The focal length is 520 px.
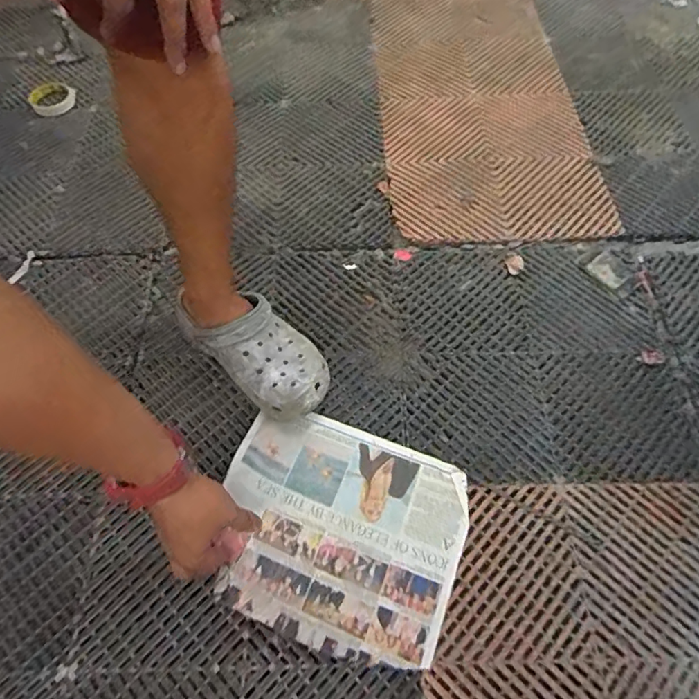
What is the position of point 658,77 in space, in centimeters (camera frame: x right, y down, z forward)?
(65.0, -57.1, 109.6)

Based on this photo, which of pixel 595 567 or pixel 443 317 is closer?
pixel 595 567

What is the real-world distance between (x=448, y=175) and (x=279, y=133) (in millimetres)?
356

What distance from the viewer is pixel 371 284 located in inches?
33.70

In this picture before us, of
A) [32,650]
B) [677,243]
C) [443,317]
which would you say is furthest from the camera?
[677,243]

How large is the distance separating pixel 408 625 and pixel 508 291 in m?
0.515

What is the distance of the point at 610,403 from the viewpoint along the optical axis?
29.17 inches

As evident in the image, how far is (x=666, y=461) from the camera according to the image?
2.300 ft

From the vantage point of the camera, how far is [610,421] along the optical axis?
0.729 metres

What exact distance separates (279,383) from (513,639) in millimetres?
416

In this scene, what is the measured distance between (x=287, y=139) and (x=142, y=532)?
77.6 cm

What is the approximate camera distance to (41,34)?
3.972 feet

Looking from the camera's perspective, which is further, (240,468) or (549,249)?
(549,249)

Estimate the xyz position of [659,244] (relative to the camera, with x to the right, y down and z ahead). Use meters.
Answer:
(0.535, -0.181, 0.901)

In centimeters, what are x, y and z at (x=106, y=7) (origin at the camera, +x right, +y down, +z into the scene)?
(-17.3, -24.4, 37.2)

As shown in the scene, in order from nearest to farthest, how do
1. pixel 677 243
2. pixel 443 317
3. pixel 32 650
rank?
pixel 32 650
pixel 443 317
pixel 677 243

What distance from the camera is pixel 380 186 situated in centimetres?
97.2

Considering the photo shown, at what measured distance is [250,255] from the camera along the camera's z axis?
0.893m

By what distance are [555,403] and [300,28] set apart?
3.595 feet

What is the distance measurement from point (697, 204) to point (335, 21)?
924 mm

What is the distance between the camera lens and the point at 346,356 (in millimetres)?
790

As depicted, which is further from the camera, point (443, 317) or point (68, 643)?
point (443, 317)

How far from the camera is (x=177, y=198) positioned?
58.3 centimetres
